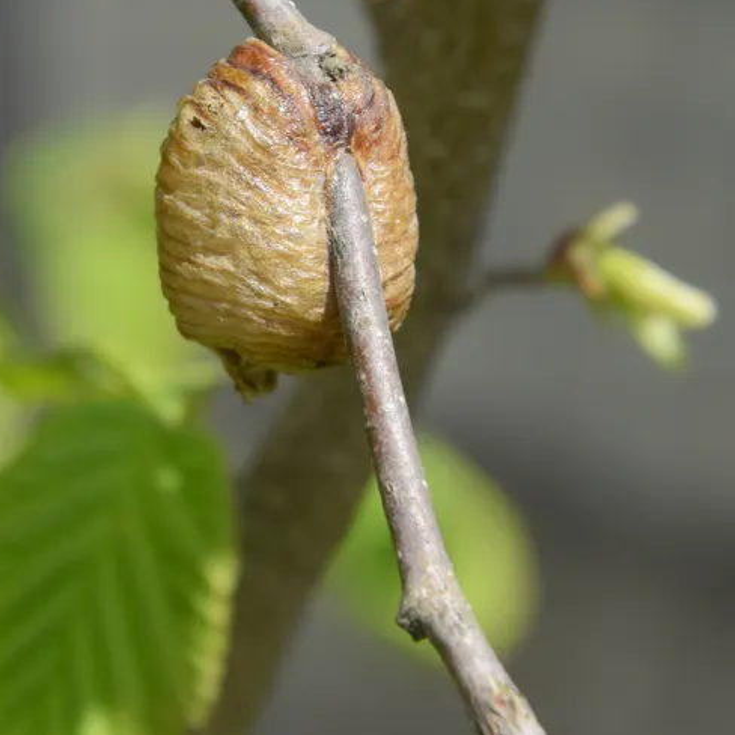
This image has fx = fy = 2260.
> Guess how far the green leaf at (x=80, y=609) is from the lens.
24.2 cm.
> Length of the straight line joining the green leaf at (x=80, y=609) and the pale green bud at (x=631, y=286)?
6.8 cm.
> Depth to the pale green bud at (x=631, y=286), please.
24.1 cm.
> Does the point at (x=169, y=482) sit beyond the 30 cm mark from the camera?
No.
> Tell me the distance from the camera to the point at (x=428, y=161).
23.5 cm.
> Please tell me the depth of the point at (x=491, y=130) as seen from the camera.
23.3 cm.
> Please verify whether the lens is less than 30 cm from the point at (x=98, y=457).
Yes.
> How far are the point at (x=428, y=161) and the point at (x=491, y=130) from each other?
0.7 cm.
